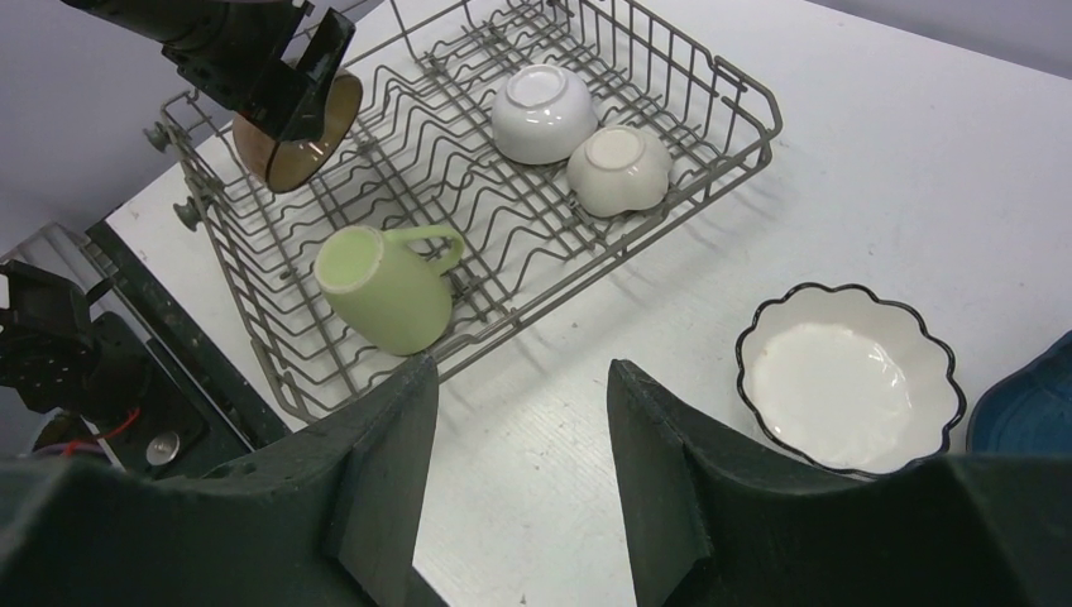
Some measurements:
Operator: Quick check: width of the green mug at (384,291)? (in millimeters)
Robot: Around 103 mm across.
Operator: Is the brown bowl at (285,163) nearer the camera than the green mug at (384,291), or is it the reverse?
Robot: Going with the green mug.
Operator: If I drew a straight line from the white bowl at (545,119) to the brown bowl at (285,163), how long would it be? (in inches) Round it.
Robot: Close to 9 in.
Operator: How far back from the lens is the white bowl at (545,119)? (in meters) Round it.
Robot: Somewhere near 0.52 m.
